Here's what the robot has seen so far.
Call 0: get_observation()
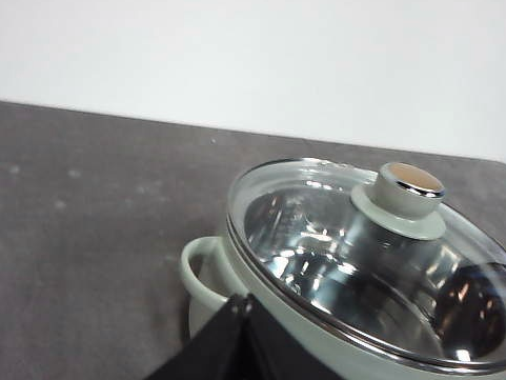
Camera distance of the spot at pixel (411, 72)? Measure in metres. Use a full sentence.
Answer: The spot at pixel (411, 72) lies at roughly 0.88 metres from the camera.
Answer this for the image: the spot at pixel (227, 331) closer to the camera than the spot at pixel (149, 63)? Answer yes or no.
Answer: yes
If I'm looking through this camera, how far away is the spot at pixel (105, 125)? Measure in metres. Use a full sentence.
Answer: The depth of the spot at pixel (105, 125) is 0.72 metres.
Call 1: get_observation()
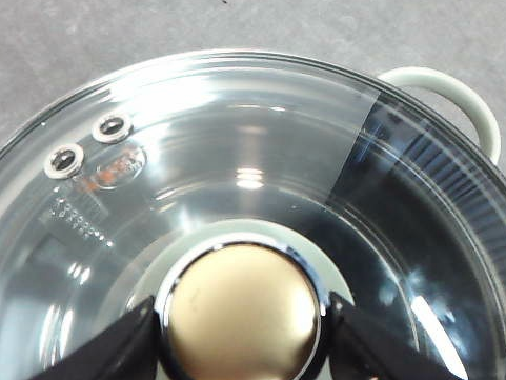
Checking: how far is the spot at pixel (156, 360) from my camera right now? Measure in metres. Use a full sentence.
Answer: From the viewpoint of this photo, the spot at pixel (156, 360) is 0.11 metres away.
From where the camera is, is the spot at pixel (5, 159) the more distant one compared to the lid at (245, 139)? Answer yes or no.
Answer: no
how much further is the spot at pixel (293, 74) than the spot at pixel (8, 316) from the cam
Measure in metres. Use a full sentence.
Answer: Subtracting the depth of the spot at pixel (8, 316) from that of the spot at pixel (293, 74) gives 0.03 metres.
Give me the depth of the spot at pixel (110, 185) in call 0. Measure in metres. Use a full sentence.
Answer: Looking through the camera, the spot at pixel (110, 185) in call 0 is about 0.58 metres away.
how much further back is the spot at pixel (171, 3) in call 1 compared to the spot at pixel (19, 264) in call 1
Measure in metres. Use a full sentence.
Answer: The front-to-back separation from the spot at pixel (19, 264) in call 1 back to the spot at pixel (171, 3) in call 1 is 0.22 metres.
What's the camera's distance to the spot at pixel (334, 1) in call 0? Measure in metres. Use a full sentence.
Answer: The distance between the camera and the spot at pixel (334, 1) in call 0 comes out to 0.77 metres.
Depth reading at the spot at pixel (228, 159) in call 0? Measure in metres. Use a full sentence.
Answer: From where the picture was taken, the spot at pixel (228, 159) in call 0 is about 0.74 metres away.
